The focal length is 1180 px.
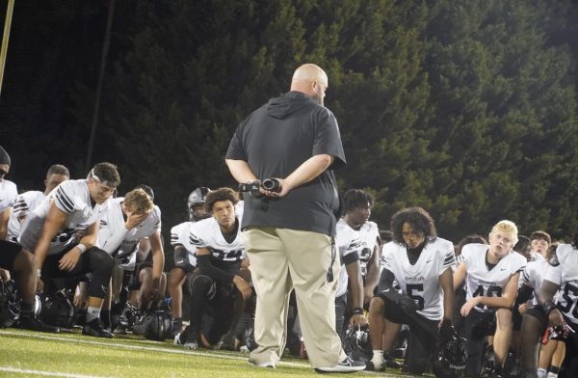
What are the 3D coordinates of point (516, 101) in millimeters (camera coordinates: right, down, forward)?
(7058, -2701, 36438)

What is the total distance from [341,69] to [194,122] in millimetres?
4350

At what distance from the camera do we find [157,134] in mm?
28594

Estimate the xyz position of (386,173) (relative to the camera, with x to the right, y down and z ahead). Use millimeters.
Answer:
(2598, -422, 31250)

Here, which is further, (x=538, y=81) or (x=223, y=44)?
(x=538, y=81)

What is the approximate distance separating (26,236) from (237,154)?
340cm

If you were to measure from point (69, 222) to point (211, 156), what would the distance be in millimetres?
17813

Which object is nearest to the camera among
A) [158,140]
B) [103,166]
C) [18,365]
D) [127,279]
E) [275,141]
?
[18,365]

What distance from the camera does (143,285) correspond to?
1279 cm

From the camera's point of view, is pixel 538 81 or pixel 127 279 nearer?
pixel 127 279

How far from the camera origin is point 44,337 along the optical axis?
897cm

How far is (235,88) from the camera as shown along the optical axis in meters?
29.4

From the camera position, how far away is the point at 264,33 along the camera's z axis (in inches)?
1154

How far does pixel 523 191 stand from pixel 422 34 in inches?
232

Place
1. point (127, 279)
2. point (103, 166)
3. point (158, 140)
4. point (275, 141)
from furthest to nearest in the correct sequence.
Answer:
point (158, 140) → point (127, 279) → point (103, 166) → point (275, 141)

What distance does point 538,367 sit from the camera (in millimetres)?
10062

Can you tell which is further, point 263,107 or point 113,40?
point 113,40

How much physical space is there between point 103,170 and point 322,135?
3368 mm

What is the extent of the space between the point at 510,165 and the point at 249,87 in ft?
34.4

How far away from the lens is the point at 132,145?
94.9 feet

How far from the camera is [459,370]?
383 inches

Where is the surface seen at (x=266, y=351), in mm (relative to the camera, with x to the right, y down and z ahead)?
(-144, 1035, 7500)

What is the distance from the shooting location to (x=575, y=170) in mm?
37531
